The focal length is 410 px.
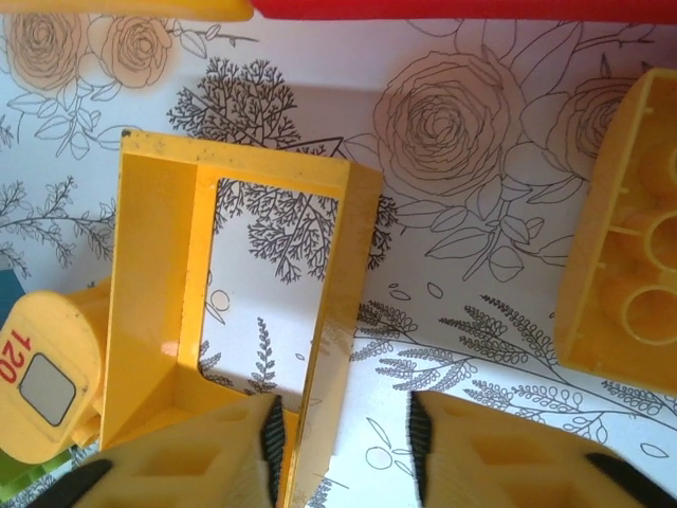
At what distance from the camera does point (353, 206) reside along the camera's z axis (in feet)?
0.322

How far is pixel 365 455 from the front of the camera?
0.436ft

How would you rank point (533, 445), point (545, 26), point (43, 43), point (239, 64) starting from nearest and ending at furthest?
point (533, 445), point (545, 26), point (239, 64), point (43, 43)

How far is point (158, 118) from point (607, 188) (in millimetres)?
134

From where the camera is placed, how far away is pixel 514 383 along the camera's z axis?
117 millimetres

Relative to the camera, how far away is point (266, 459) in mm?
85

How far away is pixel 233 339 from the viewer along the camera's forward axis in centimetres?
14.2

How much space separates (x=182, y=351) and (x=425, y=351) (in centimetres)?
8.6

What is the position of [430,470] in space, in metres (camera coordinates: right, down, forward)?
(0.018, 0.045, 0.085)

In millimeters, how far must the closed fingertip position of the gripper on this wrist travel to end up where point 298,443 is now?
18

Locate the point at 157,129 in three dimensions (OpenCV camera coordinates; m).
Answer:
(-0.063, -0.042, 0.140)

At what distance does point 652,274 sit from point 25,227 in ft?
0.680

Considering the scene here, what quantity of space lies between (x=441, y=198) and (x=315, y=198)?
0.038 m

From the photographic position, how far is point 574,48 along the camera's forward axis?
103mm

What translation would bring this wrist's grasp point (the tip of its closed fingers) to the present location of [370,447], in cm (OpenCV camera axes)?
(0.8, 2.6, 3.9)

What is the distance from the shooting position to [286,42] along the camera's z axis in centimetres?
12.4

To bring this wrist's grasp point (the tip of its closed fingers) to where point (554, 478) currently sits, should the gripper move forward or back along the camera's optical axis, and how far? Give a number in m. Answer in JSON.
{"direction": "back", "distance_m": 0.036}

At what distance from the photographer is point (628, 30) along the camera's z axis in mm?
99

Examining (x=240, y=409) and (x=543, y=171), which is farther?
(x=543, y=171)

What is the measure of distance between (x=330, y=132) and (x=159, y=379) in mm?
101

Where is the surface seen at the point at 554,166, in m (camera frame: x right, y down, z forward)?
(0.056, -0.023, 0.107)

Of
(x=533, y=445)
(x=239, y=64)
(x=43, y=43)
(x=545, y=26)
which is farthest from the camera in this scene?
(x=43, y=43)

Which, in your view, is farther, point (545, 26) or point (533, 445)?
point (545, 26)

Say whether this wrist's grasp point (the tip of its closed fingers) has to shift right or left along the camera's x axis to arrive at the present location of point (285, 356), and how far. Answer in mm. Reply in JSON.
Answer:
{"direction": "left", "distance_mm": 20}

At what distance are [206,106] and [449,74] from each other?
0.076 meters

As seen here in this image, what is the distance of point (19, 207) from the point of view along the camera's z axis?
0.534ft
